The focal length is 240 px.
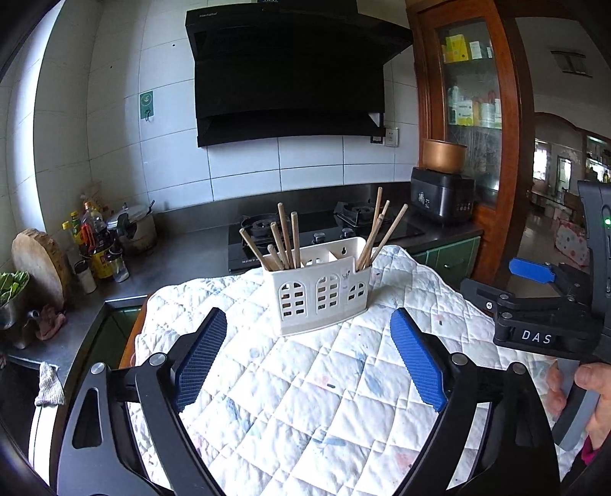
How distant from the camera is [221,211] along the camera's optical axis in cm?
104.2

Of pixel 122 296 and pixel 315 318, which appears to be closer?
pixel 315 318

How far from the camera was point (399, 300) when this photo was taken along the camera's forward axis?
0.49 meters

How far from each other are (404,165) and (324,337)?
1.20 meters

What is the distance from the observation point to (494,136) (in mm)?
783

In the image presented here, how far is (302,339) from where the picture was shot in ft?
1.33

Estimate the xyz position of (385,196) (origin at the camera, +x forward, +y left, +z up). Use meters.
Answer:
(1.263, -0.432, 0.285)

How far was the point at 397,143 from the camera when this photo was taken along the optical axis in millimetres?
1187

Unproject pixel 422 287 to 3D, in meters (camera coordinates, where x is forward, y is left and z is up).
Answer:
(0.518, -0.277, -0.099)

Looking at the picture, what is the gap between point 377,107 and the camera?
99.0 cm

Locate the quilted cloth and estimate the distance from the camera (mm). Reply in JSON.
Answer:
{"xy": [306, 401], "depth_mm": 288}

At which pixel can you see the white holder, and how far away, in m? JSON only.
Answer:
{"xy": [322, 295], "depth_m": 0.398}

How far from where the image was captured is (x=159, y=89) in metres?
0.73

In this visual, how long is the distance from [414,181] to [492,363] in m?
0.92

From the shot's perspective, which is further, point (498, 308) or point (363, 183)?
point (363, 183)

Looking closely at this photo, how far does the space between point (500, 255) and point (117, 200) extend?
1885 mm

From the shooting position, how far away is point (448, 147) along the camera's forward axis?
0.82 meters

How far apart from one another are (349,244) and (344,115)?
829 millimetres
